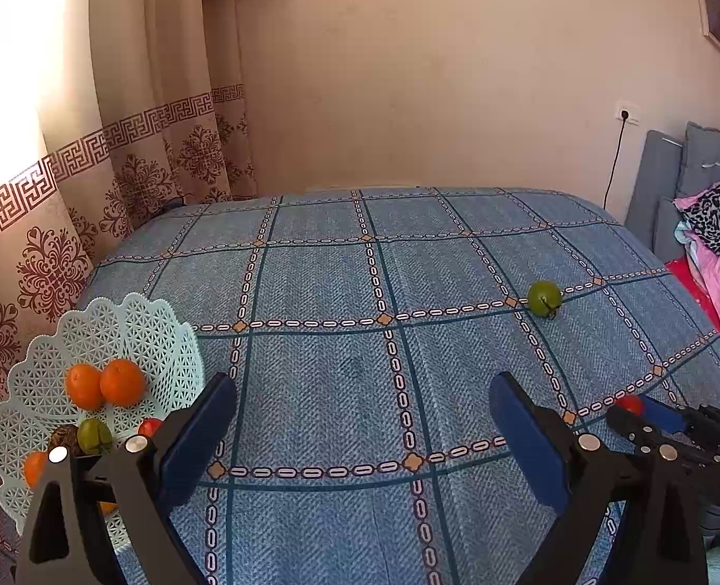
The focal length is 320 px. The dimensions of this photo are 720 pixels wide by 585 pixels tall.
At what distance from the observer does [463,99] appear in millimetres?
902

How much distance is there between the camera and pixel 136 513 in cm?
4.2

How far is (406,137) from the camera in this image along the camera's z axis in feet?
3.25

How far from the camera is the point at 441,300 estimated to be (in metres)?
0.29

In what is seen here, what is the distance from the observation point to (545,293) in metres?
0.26

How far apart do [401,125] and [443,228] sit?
0.74 meters

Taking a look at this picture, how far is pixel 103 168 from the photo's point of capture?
0.34 meters

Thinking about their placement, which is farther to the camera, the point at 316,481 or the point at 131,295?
the point at 131,295

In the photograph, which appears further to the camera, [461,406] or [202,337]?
[202,337]

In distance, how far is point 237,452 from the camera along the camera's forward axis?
0.18 m

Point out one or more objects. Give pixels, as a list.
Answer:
- red fruit [151, 425]

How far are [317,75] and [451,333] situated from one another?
3.119 feet

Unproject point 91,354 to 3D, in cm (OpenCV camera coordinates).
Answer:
(-23.7, 5.6, 20.7)

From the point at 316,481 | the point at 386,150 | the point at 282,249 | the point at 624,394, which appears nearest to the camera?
the point at 316,481

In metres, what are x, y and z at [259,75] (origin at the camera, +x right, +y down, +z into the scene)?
(-0.324, -0.695, 0.825)

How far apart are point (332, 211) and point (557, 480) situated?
41.8 centimetres

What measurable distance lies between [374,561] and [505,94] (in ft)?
4.04

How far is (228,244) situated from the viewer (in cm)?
36.1
